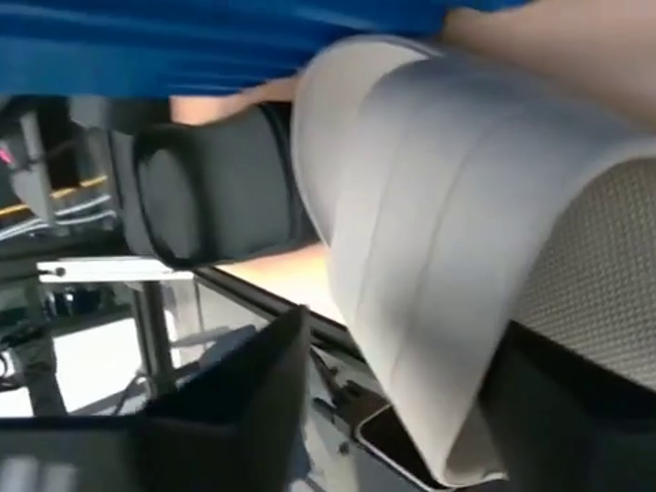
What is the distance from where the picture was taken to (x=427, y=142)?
0.099 m

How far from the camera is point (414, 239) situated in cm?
10.2

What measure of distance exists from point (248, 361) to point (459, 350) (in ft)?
0.148

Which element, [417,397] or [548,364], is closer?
[548,364]

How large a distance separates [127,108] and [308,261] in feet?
0.742

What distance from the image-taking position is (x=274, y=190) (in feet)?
0.770

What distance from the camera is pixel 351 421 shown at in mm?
166

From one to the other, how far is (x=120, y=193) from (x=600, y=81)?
46.6 centimetres

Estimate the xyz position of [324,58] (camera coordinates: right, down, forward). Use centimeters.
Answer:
(-0.1, -7.4, 17.5)

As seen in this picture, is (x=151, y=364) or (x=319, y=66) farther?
(x=151, y=364)

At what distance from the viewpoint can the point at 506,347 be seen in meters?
0.082

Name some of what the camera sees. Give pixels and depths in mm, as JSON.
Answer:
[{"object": "grey slide", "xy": [454, 260], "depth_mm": 91}]

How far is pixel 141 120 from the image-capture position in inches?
14.65

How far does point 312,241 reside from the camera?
239 mm

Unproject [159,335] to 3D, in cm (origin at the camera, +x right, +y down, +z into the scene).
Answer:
(-19.3, 10.3, 52.3)

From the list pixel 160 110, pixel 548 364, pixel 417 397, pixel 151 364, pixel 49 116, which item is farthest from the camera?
pixel 49 116

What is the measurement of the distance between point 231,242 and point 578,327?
20.8 cm

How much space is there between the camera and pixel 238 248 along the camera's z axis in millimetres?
277
